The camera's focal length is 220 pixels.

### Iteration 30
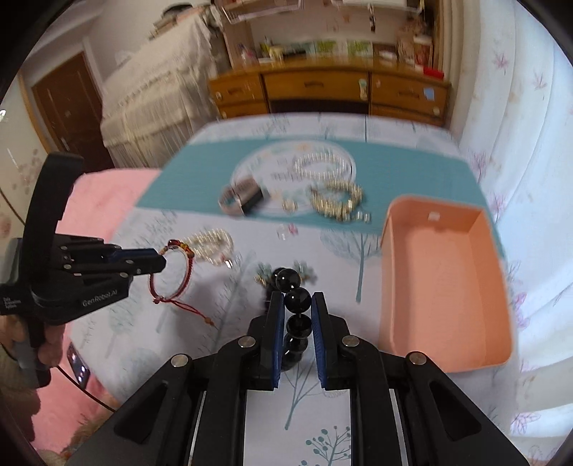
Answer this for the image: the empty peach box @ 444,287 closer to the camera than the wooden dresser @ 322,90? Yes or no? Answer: Yes.
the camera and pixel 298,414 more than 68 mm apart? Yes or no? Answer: Yes.
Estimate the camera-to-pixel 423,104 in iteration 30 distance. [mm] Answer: 669

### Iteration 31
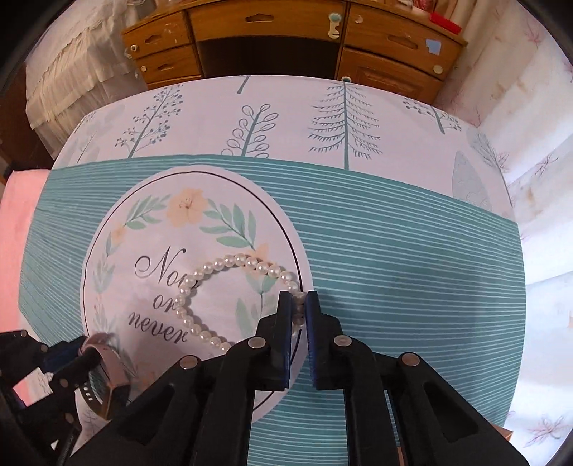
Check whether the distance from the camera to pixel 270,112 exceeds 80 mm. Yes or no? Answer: Yes.
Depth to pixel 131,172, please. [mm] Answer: 153

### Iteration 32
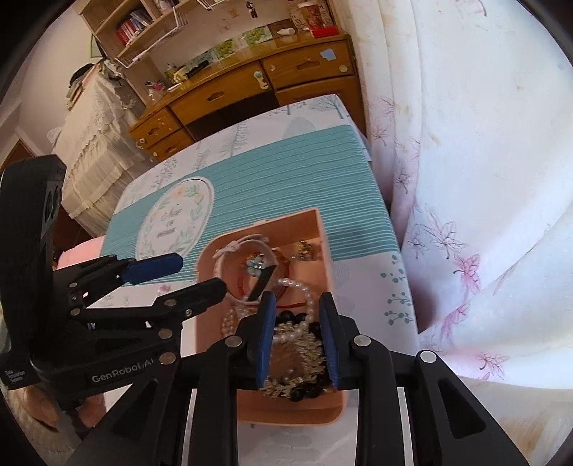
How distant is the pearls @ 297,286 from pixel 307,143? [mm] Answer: 234
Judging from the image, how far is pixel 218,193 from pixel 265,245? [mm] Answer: 170
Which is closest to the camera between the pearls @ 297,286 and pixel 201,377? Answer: pixel 201,377

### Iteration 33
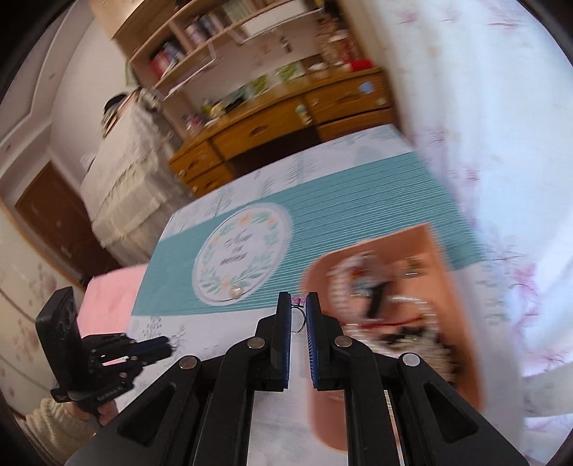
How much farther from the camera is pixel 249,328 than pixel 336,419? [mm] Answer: 107

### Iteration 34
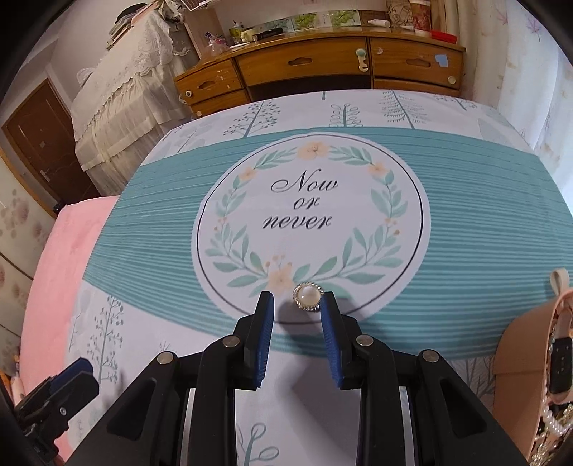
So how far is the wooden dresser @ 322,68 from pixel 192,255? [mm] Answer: 794
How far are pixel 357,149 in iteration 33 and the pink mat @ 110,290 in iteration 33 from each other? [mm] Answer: 1325

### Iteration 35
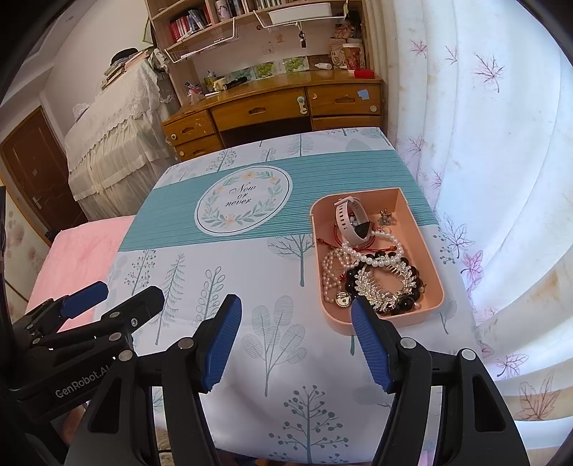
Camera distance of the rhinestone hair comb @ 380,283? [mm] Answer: 248
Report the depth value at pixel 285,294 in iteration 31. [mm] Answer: 119
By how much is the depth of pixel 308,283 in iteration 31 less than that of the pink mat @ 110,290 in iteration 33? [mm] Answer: 751
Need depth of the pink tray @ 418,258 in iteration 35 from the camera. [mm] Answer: 244
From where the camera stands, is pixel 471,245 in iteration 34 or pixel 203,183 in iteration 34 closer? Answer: pixel 471,245 in iteration 34
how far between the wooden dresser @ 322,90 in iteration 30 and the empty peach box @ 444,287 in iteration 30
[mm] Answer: 961
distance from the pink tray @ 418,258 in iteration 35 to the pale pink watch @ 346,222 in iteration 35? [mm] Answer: 104
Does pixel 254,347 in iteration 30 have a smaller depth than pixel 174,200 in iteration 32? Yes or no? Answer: Yes.
